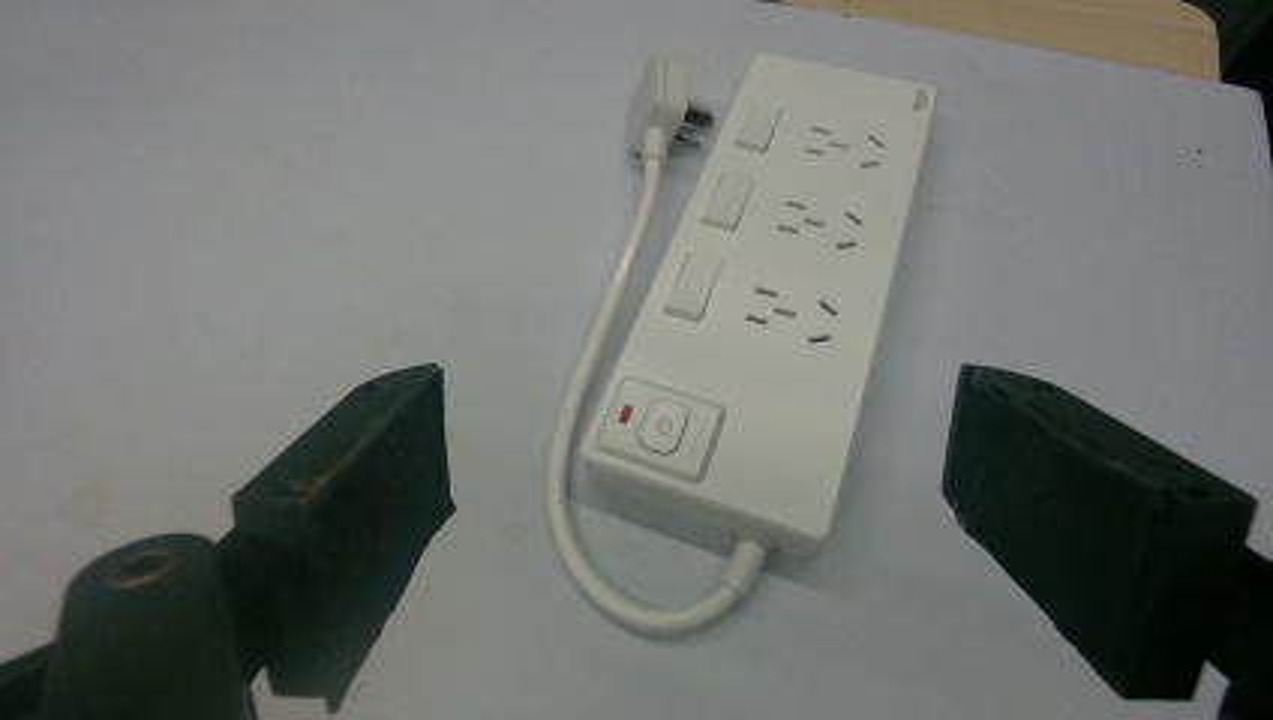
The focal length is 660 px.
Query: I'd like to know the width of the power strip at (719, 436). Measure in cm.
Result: Approximately 8 cm.
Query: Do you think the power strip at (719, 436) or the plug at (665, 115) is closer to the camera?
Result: The power strip.
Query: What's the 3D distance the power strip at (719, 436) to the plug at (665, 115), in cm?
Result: Approximately 15 cm.
